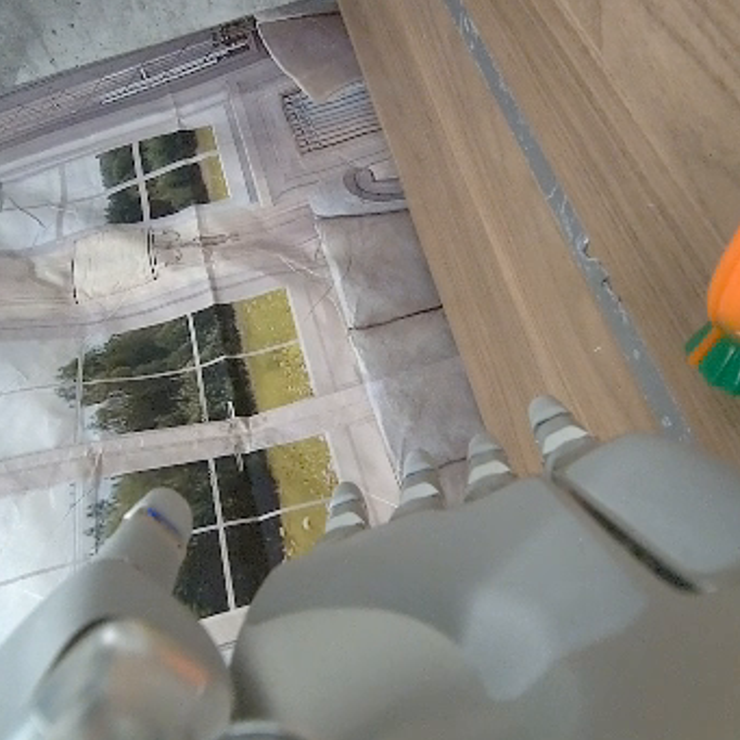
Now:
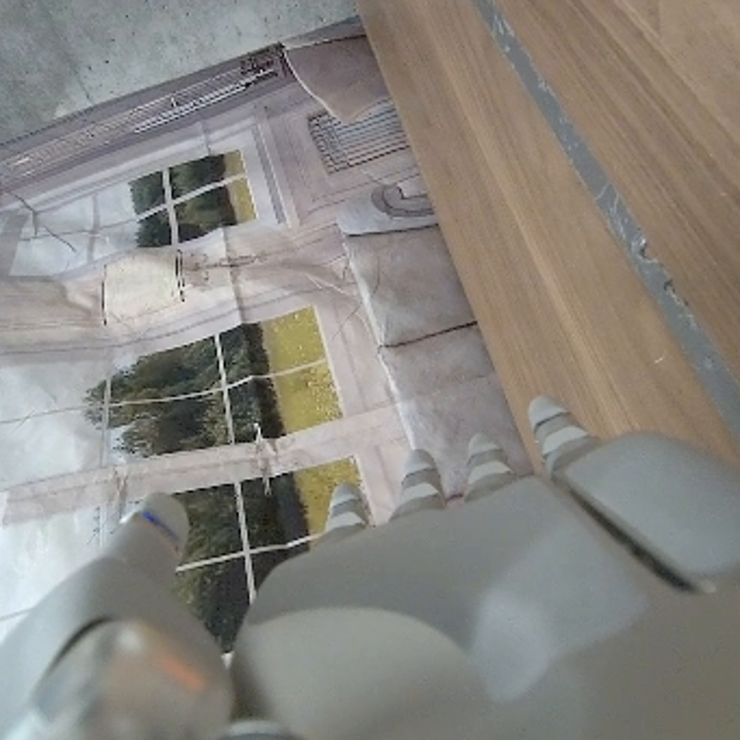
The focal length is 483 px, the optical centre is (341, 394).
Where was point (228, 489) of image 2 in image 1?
[202, 465]
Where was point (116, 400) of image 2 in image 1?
[88, 378]
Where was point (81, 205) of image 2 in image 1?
[47, 177]
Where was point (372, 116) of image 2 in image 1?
[344, 96]
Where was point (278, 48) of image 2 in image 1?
[251, 21]
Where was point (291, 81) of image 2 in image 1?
[264, 56]
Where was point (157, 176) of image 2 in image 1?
[126, 150]
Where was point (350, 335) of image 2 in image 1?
[321, 316]
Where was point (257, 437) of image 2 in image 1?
[230, 415]
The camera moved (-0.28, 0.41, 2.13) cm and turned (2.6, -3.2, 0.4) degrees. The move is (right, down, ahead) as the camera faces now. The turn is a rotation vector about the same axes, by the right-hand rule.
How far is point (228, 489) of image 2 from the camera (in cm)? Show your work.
Same point in image 1: (202, 465)
Lens distortion: small, but non-square pixels can throw off triangulation
Depth by eye ≈ 48.7 cm
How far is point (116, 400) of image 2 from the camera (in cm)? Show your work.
Same point in image 1: (88, 378)
Lens distortion: small
Without the rotation = (88, 378) rotated by (-2.6, 3.2, -0.4) degrees = (121, 402)
Disparity in x = 121 - 116 = 5 px, too small to triangulate
Depth by eye ≈ 54.3 cm
